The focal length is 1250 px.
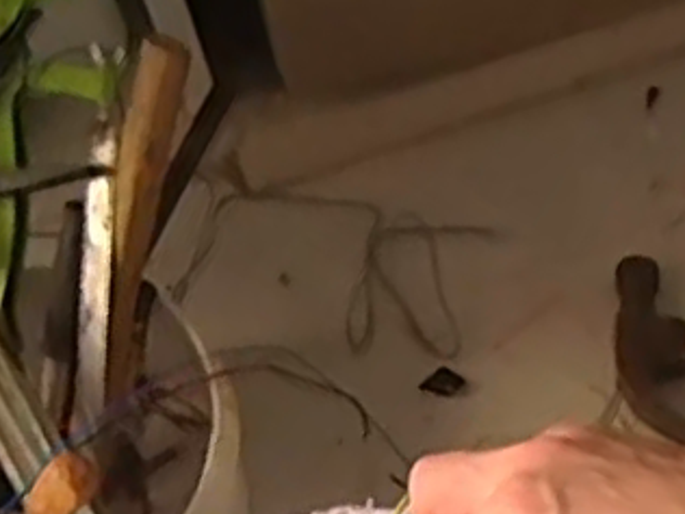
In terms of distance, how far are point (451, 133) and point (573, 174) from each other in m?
0.102

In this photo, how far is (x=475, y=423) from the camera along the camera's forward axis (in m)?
0.875

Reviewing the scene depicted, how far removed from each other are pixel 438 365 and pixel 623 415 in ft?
0.446

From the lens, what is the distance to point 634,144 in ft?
3.222

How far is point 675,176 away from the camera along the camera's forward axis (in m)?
0.980

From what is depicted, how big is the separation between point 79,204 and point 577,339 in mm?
368

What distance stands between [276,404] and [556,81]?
0.337 metres

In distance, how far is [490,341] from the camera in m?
0.901

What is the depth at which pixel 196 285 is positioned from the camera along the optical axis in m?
0.973

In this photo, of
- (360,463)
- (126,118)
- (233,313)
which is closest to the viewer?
(126,118)

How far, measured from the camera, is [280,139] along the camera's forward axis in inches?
37.49

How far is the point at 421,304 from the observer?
918 millimetres

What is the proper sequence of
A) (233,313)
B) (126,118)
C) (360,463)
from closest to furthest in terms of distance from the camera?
(126,118) < (360,463) < (233,313)

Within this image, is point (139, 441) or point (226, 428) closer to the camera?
point (226, 428)

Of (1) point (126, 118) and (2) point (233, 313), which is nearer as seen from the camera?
(1) point (126, 118)

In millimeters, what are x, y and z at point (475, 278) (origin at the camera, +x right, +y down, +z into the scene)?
(99, 16, 920)

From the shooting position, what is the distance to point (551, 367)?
888 millimetres

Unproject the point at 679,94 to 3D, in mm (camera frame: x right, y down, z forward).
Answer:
(268, -129, 980)

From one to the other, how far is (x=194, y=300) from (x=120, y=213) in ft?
0.751

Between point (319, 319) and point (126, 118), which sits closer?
point (126, 118)

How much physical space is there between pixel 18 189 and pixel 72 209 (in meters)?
0.033

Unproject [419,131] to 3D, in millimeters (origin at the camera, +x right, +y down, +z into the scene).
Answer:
(61, -99, 987)

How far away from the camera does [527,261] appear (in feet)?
3.047
